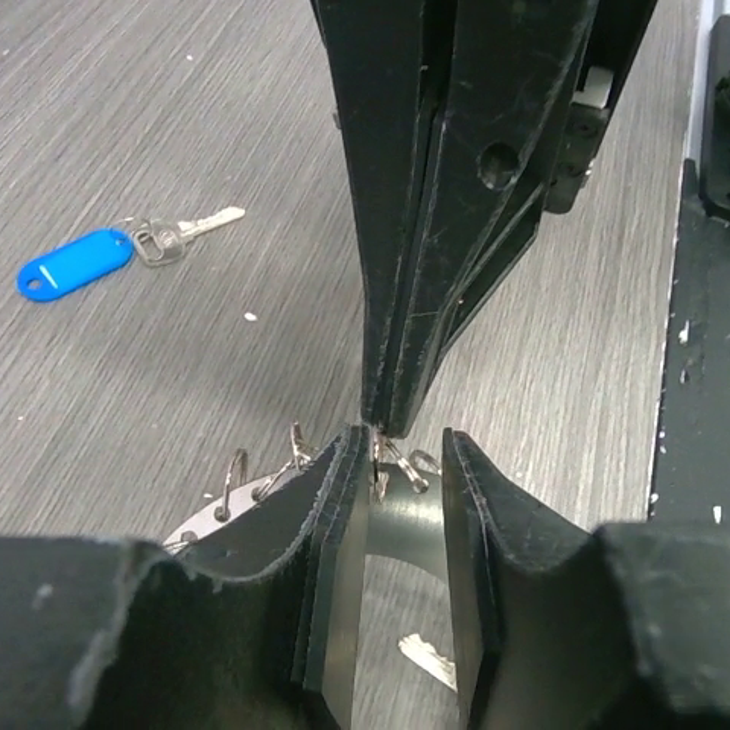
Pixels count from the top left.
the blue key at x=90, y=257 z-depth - 25.9 centimeters.
